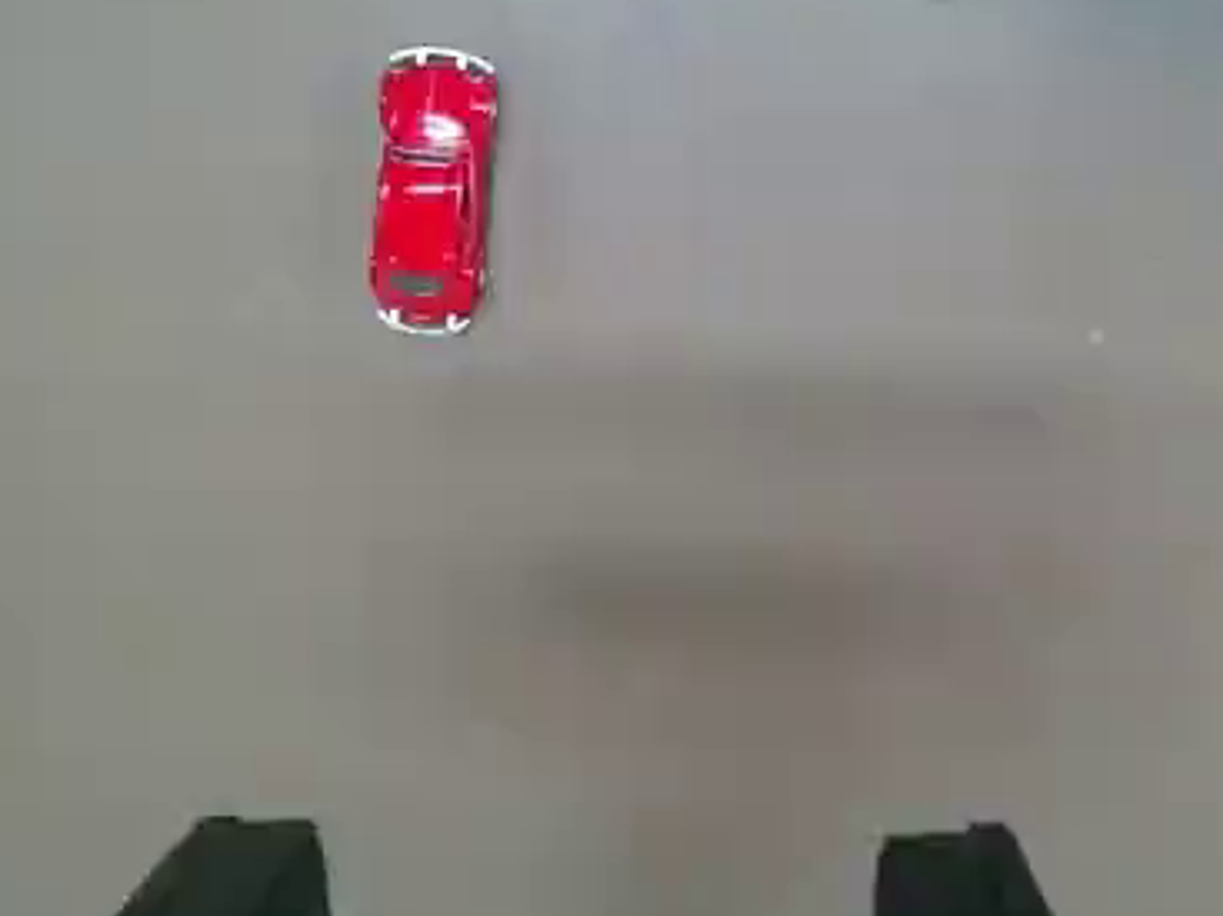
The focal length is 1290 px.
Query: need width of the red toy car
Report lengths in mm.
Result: 42 millimeters.
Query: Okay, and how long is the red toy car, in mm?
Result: 117 millimeters.
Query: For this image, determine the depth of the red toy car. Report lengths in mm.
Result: 519 millimeters.
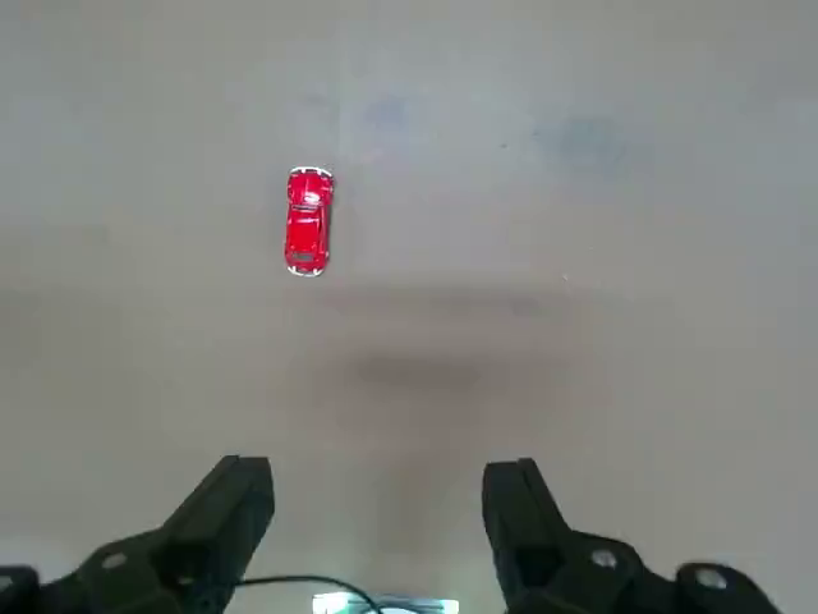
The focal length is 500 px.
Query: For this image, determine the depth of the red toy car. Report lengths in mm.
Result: 512 millimeters.
